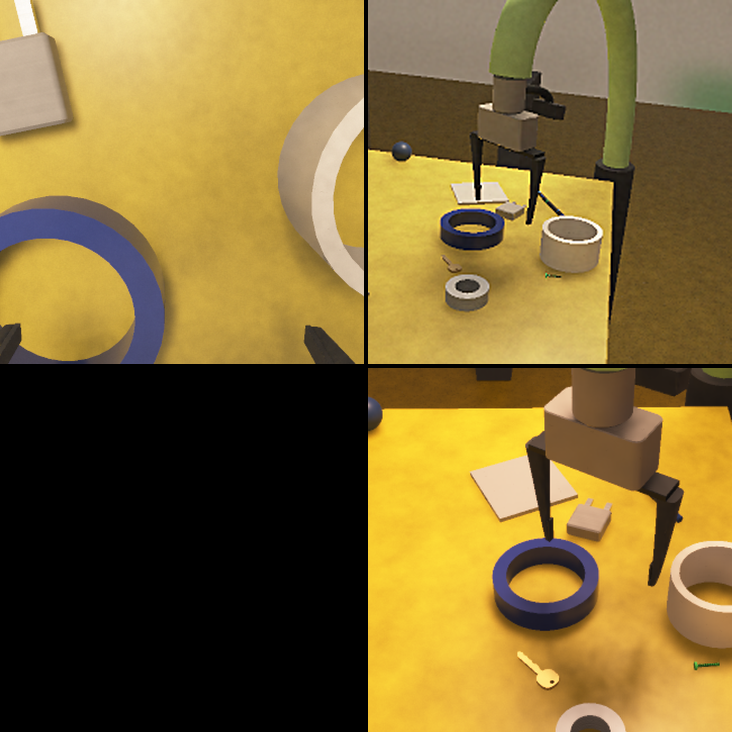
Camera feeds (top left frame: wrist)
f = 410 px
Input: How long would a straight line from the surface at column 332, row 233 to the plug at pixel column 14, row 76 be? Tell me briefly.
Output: Best guess: 141 millimetres.
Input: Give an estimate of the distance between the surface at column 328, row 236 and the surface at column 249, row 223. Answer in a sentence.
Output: I'd say 53 millimetres.
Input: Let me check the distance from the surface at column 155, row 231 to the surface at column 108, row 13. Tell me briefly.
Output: roughly 102 millimetres
